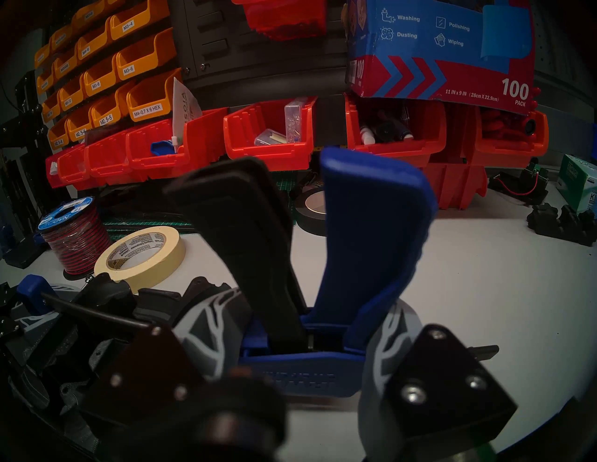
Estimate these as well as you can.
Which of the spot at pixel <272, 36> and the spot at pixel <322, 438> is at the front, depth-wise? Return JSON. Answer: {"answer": "spot at pixel <322, 438>"}
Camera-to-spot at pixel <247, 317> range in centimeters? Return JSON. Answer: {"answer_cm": 9.6}
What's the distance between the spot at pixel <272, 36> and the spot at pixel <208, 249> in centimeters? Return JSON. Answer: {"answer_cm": 30.7}
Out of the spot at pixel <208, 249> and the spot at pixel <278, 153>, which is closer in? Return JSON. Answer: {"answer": "spot at pixel <278, 153>"}
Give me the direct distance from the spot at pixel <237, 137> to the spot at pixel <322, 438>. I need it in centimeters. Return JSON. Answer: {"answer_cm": 29.5}
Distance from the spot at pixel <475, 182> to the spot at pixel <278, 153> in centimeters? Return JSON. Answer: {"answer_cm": 26.8}
